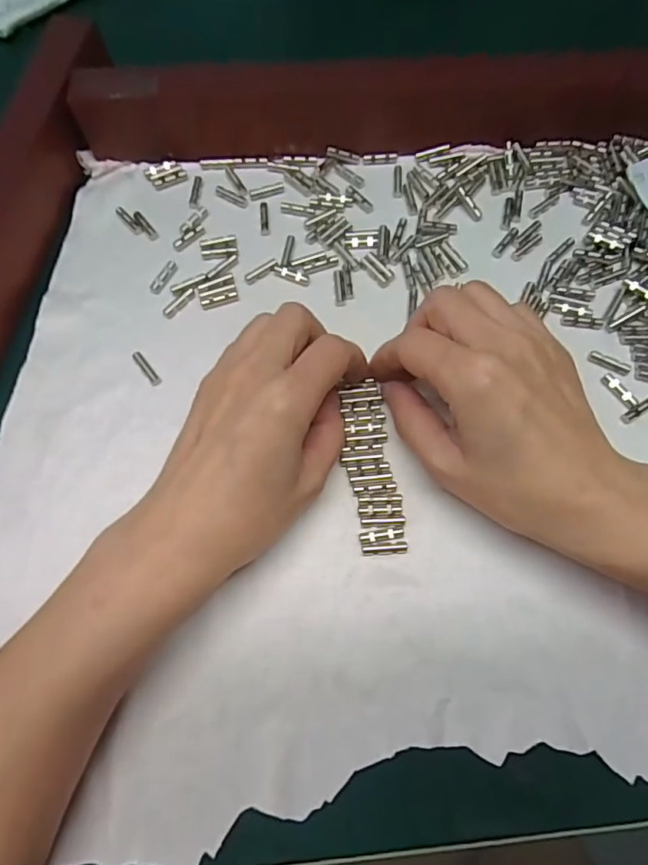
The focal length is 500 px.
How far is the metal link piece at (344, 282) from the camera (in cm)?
26.9
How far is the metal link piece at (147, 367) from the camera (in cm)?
25.6
